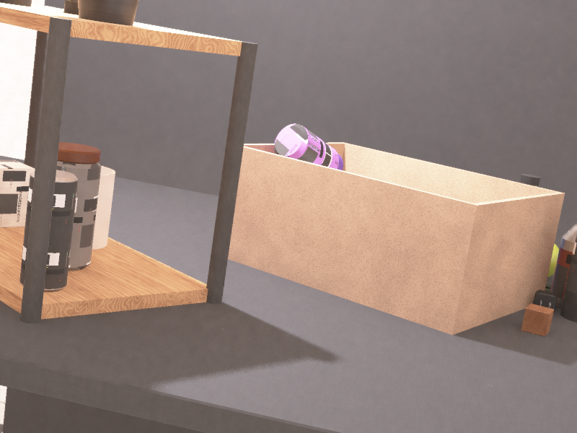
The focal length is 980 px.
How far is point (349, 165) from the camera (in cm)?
166.3
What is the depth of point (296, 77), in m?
2.05
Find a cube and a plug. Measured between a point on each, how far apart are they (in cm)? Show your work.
Cube: at (537, 320), depth ≈ 130.0 cm
Plug: at (545, 299), depth ≈ 142.1 cm
Offset across the image ≈ 4.6 cm
Depth offset = 142.1 - 130.0 = 12.1 cm
Total distance = √(offset across the image² + depth offset²) = √(4.6² + 12.1²) = 12.9 cm
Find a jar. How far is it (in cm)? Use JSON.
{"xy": [306, 147], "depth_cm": 144.8}
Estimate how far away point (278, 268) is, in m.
1.40
